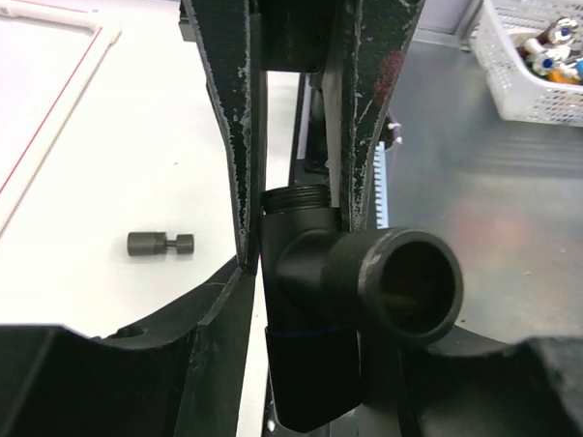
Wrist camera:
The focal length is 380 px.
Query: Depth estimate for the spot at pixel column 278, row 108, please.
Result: 587mm
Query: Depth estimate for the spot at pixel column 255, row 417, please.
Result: 371mm
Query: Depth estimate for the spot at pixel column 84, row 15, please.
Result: 607mm
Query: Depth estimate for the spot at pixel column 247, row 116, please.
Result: 92mm
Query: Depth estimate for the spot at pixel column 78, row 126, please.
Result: 526mm
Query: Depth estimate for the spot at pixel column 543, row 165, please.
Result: 588mm
